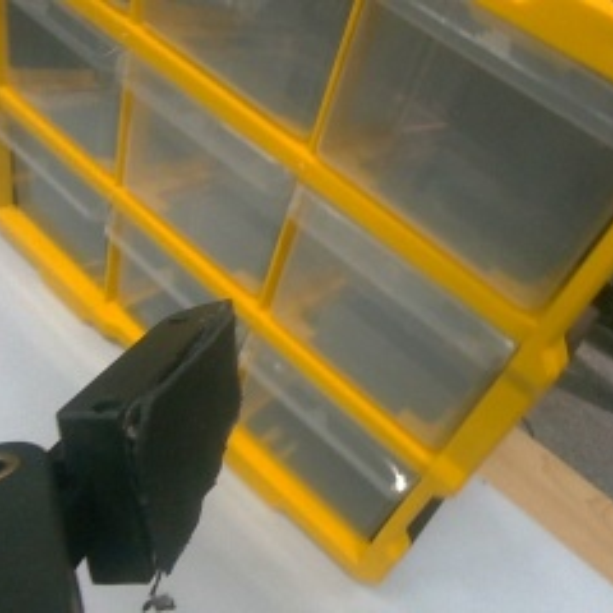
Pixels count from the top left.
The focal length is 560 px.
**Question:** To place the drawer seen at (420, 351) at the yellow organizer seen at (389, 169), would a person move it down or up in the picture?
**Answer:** up

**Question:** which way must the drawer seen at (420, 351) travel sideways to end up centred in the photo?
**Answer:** left

